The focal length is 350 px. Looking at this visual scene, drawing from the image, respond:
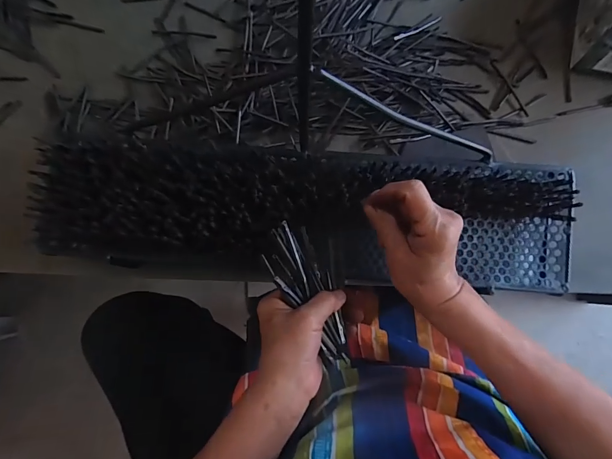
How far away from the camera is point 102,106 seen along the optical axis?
52.2cm

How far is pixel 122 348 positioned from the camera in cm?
45.4

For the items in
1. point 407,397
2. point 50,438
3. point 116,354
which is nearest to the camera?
point 407,397

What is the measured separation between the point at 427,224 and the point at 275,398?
18.9cm

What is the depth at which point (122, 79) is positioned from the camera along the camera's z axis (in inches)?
20.98

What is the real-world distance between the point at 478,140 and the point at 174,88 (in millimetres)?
442

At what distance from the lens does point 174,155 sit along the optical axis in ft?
1.267

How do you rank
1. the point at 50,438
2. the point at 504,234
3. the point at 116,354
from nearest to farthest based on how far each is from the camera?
1. the point at 504,234
2. the point at 116,354
3. the point at 50,438

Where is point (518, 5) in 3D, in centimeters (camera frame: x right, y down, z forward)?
(32.8, -34.4, 54.3)

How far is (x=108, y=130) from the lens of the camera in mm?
507

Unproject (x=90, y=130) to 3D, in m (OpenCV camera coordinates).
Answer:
(-0.310, -0.143, 0.507)

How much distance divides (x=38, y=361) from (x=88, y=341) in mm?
754

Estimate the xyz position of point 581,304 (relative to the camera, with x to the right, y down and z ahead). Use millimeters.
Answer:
(813, 221, 1043)

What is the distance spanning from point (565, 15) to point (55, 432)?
146.9 centimetres

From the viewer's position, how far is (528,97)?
0.516m

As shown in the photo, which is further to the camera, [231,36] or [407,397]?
[231,36]

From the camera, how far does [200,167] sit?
38.7 cm

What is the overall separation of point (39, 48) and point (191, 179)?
385 millimetres

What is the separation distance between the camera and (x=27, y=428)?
0.948 m

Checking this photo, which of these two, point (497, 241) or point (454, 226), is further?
point (497, 241)

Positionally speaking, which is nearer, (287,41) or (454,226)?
(454,226)

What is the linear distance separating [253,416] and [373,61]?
47.9cm

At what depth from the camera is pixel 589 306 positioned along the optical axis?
40.47 inches
